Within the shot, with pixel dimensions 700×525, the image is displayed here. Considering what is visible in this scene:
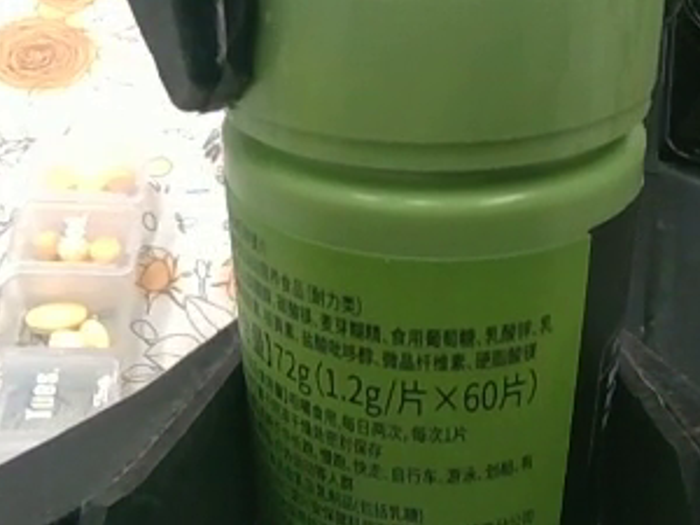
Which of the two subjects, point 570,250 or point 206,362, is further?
point 206,362

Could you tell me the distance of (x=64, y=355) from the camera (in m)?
0.294

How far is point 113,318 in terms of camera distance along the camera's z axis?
1.028ft

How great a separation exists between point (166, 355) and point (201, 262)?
38 millimetres

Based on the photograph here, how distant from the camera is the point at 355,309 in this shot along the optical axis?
0.302 feet

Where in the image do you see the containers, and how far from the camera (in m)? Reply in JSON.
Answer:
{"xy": [57, 330], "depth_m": 0.309}

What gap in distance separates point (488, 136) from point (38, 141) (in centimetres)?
30.5

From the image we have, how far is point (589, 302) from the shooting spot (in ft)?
0.317

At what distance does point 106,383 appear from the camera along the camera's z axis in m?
0.298

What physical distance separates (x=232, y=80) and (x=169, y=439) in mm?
37

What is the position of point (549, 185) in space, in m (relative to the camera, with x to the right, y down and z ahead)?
(0.019, -0.007, 0.087)

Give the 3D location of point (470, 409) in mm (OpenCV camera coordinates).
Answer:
(13, 15, 96)

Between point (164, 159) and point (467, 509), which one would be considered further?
point (164, 159)

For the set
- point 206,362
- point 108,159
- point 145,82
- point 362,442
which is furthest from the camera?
point 145,82

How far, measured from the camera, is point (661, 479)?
9.5cm

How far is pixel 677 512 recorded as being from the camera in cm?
8.8

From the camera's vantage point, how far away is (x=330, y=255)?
90 mm

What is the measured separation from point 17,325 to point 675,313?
0.234 metres
